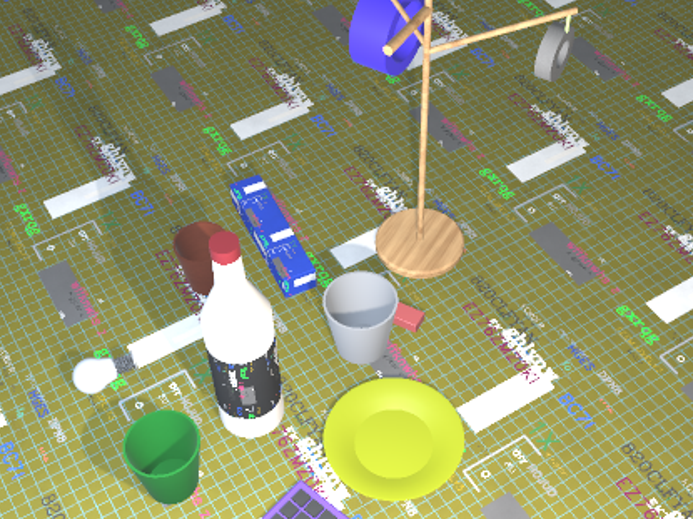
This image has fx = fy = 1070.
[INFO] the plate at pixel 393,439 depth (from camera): 1.23 metres
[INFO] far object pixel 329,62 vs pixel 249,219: Pixel 329,62
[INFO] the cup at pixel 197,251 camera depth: 1.39 metres
